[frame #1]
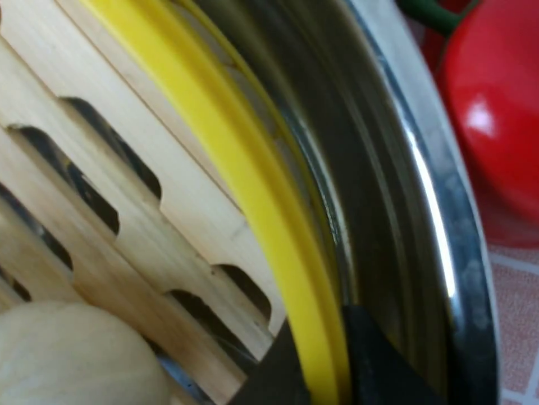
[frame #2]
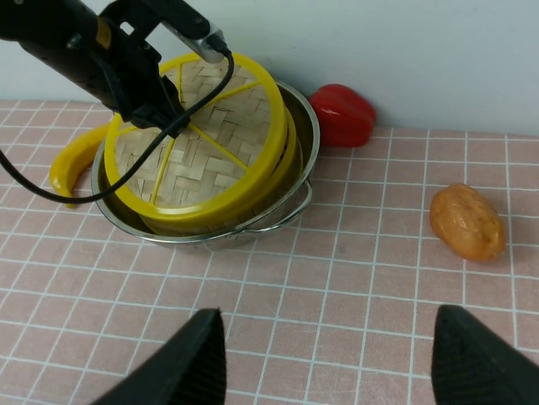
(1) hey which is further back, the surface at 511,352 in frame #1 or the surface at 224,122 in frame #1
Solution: It would be the surface at 511,352 in frame #1.
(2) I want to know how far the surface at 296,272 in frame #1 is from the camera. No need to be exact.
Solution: About 78 millimeters.
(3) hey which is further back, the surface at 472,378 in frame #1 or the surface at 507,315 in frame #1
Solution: I'd go with the surface at 507,315 in frame #1.
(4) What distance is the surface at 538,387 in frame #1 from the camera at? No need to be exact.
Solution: Approximately 154 millimeters.
